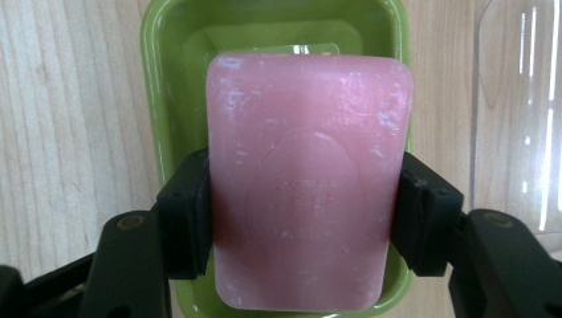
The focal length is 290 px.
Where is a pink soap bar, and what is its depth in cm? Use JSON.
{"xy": [309, 111], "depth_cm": 6.5}
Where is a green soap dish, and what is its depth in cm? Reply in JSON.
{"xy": [194, 29], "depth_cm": 10.8}
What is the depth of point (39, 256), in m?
0.131
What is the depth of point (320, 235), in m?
0.073
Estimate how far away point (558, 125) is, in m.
0.155
